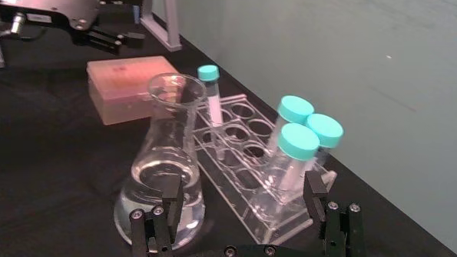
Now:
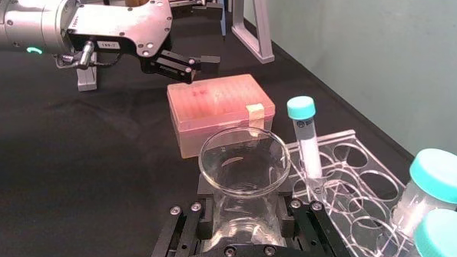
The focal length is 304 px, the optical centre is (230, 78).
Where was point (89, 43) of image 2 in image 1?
[19, 15]
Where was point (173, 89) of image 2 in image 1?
[94, 65]
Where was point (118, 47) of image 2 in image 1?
[50, 21]
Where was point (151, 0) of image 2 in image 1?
out of view
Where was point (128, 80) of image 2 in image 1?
[39, 60]
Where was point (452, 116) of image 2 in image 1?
[316, 99]
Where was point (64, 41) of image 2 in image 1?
out of view
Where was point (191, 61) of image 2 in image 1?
[120, 36]
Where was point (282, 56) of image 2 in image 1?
[187, 46]
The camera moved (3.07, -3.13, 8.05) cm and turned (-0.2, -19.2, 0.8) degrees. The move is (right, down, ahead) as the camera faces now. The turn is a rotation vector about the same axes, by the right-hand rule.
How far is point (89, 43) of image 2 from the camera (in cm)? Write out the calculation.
Match in image 1: (19, 15)
Lens distortion: small
Without the rotation = (19, 15) rotated by (0.2, 19.2, -0.8) degrees = (145, 25)
Shift in x = 145 − 89 = 56 px
Pixels from centre = 145 − 230 = -85 px
Depth = (focal length × move right − pixels from centre × move ahead) / shift = (304 × 3.07 − (-85) × 8.05) / 56 = (933.28 − (-684.25)) / 56 = 1617.53 / 56 = 28.9 cm
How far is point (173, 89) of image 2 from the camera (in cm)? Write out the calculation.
Match in image 1: (94, 65)
Lens distortion: small
Without the rotation = (94, 65) rotated by (0.2, 19.2, -0.8) degrees = (204, 66)
Shift in x = 204 − 173 = 31 px
Pixels from centre = 204 − 230 = -26 px
Depth = (focal length × move right − pixels from centre × move ahead) / shift = (304 × 3.07 − (-26) × 8.05) / 31 = (933.28 − (-209.3)) / 31 = 1142.58 / 31 = 36.9 cm
